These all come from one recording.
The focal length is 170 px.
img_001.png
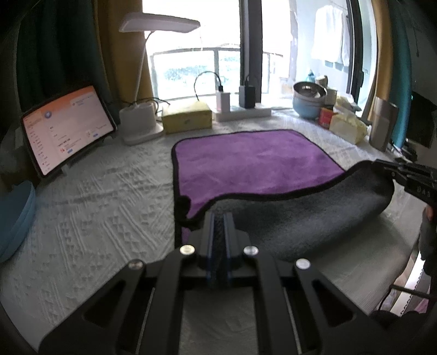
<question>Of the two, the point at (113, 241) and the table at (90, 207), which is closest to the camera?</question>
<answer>the point at (113, 241)</answer>
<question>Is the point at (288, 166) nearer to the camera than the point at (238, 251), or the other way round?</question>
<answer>the point at (238, 251)</answer>
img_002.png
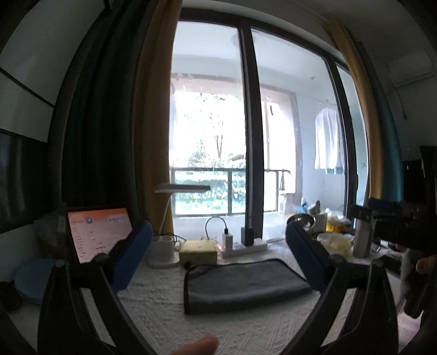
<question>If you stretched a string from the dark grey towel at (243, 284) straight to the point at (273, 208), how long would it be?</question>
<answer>563 millimeters</answer>
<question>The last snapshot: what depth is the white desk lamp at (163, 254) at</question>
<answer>482 millimeters</answer>
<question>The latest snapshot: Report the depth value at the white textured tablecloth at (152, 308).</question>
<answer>248 millimeters</answer>
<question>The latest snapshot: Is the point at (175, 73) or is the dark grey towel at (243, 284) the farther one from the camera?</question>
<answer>the point at (175, 73)</answer>
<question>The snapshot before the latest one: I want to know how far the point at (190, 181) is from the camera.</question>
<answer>231 millimeters</answer>
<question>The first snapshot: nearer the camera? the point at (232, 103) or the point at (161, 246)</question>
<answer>the point at (161, 246)</answer>
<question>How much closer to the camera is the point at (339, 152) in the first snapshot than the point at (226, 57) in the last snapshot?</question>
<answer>467 millimeters</answer>
